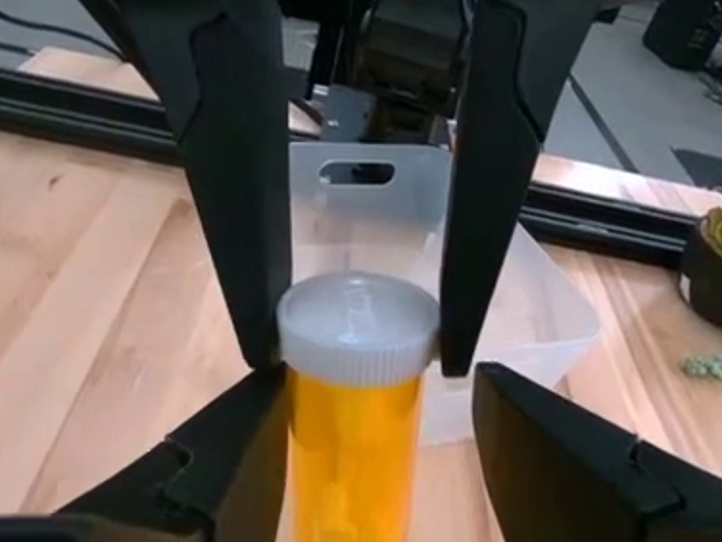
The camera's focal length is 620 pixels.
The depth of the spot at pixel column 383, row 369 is 0.09 metres.
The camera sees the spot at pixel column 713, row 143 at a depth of 3.37 metres.
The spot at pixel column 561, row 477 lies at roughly 0.08 metres from the camera.
